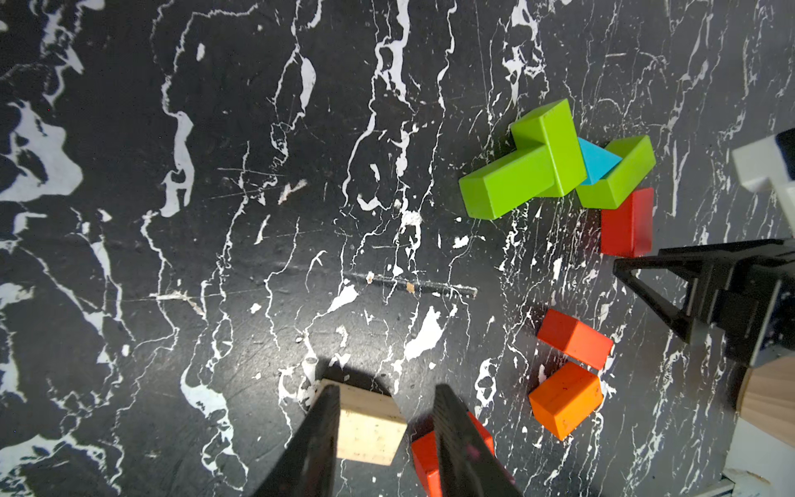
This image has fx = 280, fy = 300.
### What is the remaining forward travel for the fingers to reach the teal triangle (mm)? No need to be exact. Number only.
161

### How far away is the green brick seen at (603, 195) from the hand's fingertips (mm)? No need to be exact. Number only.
247

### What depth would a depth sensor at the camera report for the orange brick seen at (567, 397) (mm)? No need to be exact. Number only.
252

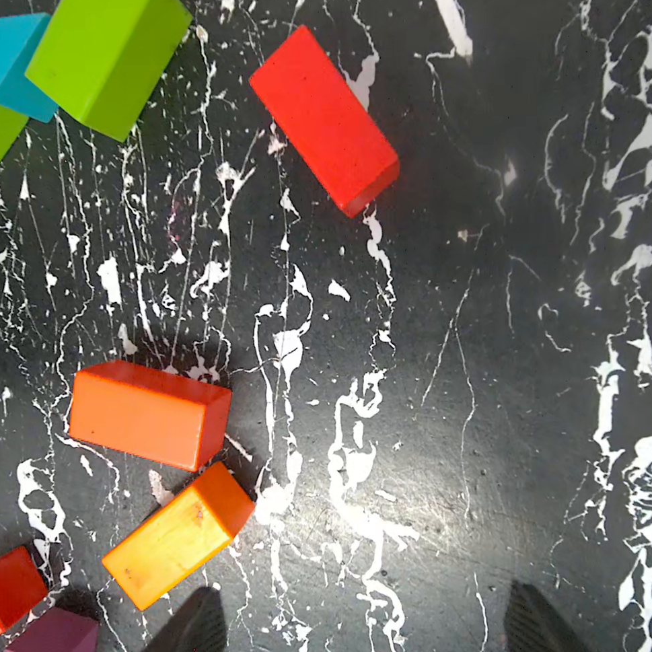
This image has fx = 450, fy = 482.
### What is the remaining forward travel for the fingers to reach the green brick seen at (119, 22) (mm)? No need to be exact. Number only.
144

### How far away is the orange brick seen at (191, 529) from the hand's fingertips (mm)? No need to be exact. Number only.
134

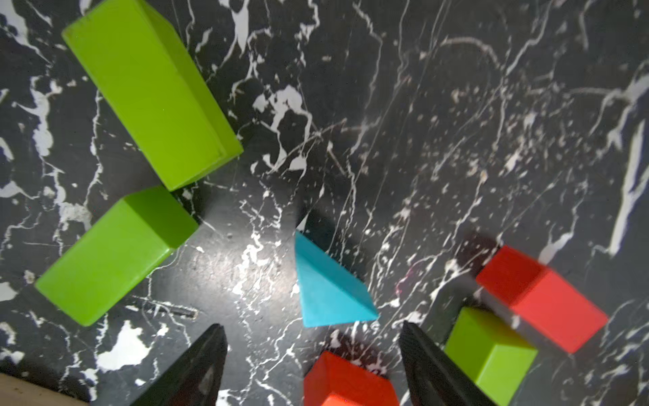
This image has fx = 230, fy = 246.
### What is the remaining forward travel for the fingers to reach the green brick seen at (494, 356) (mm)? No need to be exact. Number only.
19

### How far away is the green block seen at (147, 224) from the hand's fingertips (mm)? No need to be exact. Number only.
86

